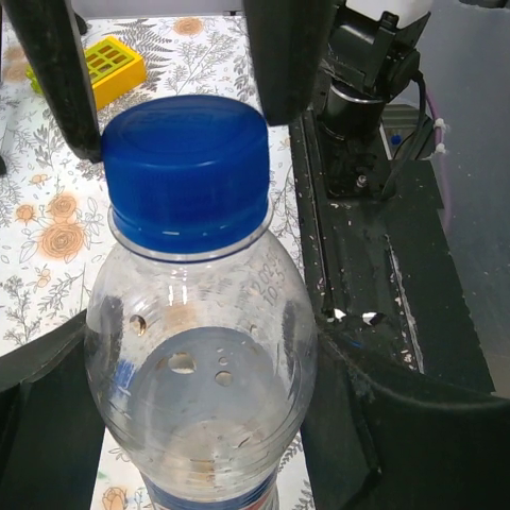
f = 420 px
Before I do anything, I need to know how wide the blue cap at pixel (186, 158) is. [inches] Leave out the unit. 1.1
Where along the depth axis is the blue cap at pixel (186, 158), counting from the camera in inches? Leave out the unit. 2.5
